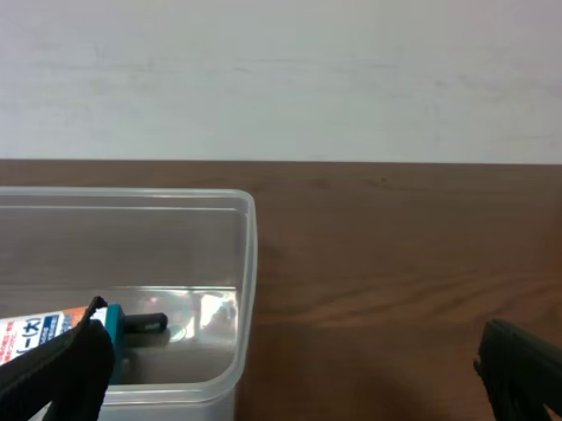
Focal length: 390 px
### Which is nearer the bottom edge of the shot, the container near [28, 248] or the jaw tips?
the jaw tips

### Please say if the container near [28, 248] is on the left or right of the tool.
left

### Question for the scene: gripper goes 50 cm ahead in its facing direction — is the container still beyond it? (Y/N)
N

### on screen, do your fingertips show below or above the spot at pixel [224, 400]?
above

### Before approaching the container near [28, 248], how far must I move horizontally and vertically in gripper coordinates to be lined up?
left: 22.9 cm, down: 9.5 cm

